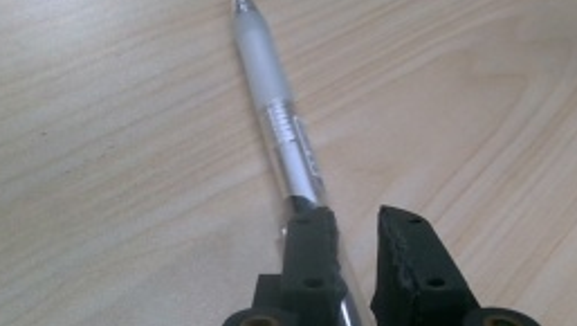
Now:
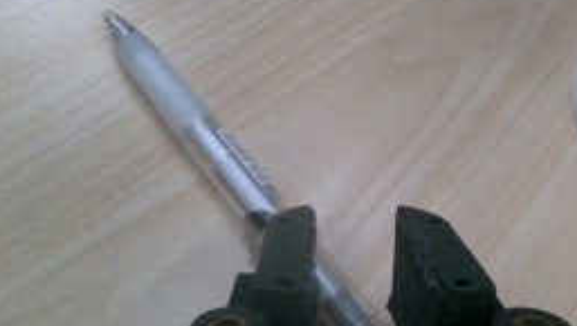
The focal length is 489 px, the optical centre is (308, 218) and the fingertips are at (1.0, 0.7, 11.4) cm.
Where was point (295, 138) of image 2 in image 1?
[382, 130]
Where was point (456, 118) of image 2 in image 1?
[525, 128]
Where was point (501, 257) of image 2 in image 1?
[556, 264]
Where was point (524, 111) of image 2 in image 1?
out of view
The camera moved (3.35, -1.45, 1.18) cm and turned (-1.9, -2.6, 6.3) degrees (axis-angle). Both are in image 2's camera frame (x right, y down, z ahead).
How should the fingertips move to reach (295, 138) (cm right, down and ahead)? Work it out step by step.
In image 1: (382, 130)
Lens distortion: small
With the camera's turn undone = (382, 130) rotated by (1.9, 2.6, -6.3) degrees = (394, 103)
Disparity in x = 394 − 295 = 99 px
Pixels from centre = 394 − 308 = 86 px
Depth = (focal length × move right − pixels from centre × move ahead) / disparity = (489 × 3.35 − 86 × 1.18) / 99 = (1638.15 − 101.48) / 99 = 1536.67 / 99 = 15.5 cm
Right of the camera = (x − centre x) × depth / focal length = (295 − 308) × 15.5 / 489 = -0.4 cm
Down from the camera = (y − centre y) × depth / focal length = (138 − 218) × 15.5 / 489 = -2.5 cm
From the fingertips = (right, down, depth) − fingertips = (-0.4, -2.5, 15.5) − (1.0, 0.7, 11.4) = (-1.4, -3.2, 4.1) cm
Between the fingers? no
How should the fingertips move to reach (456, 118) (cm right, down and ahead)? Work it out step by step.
In image 1: (525, 128)
Lens distortion: small
With the camera's turn undone = (525, 128) rotated by (1.9, 2.6, -6.3) degrees = (541, 84)
Disparity in x = 541 − 456 = 85 px
Pixels from centre = 541 − 308 = 233 px
Depth = (focal length × move right − pixels from centre × move ahead) / disparity = (489 × 3.35 − 233 × 1.18) / 85 = (1638.15 − 274.94) / 85 = 1363.21 / 85 = 16.0 cm
Right of the camera = (x − centre x) × depth / focal length = (456 − 308) × 16.0 / 489 = 4.8 cm
Down from the camera = (y − centre y) × depth / focal length = (118 − 218) × 16.0 / 489 = -3.3 cm
From the fingertips = (right, down, depth) − fingertips = (4.8, -3.3, 16.0) − (1.0, 0.7, 11.4) = (3.8, -4.0, 4.6) cm
Between the fingers? no
